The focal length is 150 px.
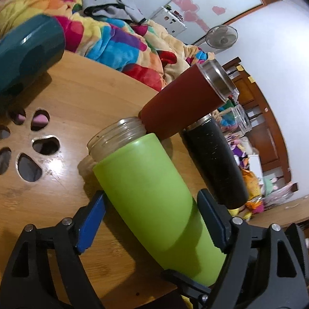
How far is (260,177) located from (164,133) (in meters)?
0.971

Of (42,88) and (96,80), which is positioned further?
(96,80)

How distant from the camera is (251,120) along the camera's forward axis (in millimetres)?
1136

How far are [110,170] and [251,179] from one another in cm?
87.4

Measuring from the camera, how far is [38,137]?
10.1cm

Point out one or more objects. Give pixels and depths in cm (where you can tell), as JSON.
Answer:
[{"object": "round wooden table", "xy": [41, 209], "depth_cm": 8.4}, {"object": "teal cup", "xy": [20, 62]}, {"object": "colourful blanket", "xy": [115, 43], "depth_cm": 30.9}, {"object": "flower-shaped cut-out", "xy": [25, 147]}, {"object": "tall green cup", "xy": [150, 199], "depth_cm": 9.9}]

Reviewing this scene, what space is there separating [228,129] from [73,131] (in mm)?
276

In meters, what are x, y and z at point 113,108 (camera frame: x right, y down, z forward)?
(-0.053, -0.059, 0.177)

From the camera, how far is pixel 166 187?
0.104m

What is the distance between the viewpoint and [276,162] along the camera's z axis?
90.7cm

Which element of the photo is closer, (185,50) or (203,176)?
(203,176)

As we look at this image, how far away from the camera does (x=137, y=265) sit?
11.8cm

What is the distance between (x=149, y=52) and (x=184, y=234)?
0.504 m

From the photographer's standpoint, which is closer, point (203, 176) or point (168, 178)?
point (168, 178)

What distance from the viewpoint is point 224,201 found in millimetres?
268

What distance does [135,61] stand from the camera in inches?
14.33

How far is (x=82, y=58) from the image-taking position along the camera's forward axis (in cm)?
16.9

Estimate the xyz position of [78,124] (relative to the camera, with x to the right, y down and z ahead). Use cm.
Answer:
(-7.9, -3.1, 13.5)
